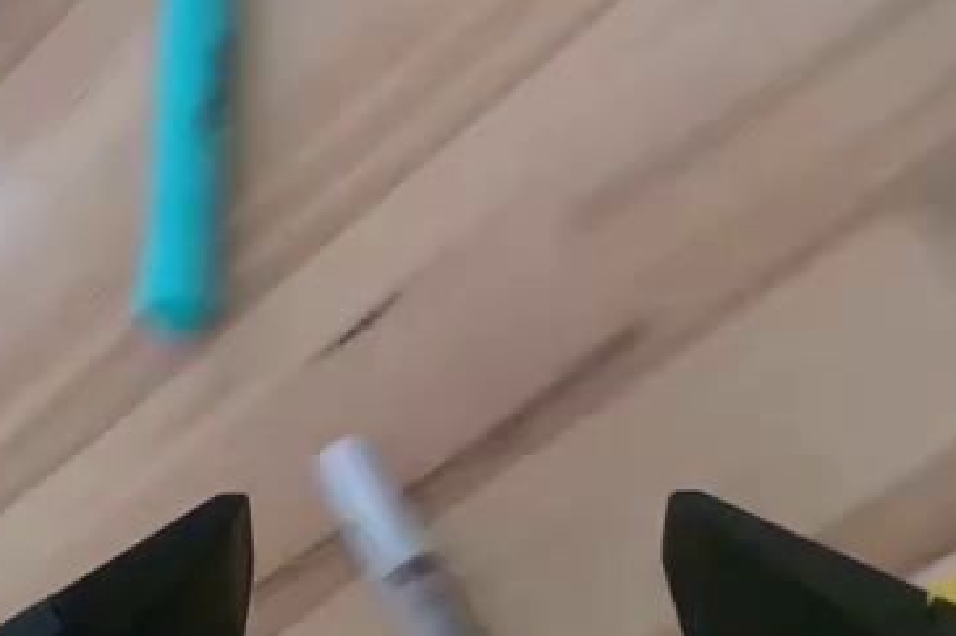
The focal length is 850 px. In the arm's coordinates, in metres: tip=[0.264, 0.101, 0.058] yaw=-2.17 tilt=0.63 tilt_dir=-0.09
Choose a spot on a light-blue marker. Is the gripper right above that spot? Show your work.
Light-blue marker: pixel (176, 302)
Going straight down, the gripper lands at: (555, 545)
Error right in the picture ≈ -0.085 m
Error up in the picture ≈ 0.057 m
Picture right, in the arm's axes = (cos(yaw), sin(yaw)) = (cos(-2.17), sin(-2.17)) = (-0.564, -0.826)
Picture up, in the arm's axes = (-sin(yaw), cos(yaw)) = (0.826, -0.564)
Move = error right · picture right + error up · picture up = -0.085 · (-0.564, -0.826) + 0.057 · (0.826, -0.564) = (0.095, 0.038) m
Goal = tip + move = (0.264, 0.101) + (0.095, 0.038) = (0.359, 0.139) m
Length of the move = √(0.095² + 0.038²) = 0.102 m
Lined up (within 0.02 m)? 0.102 ≥ 0.02, so no
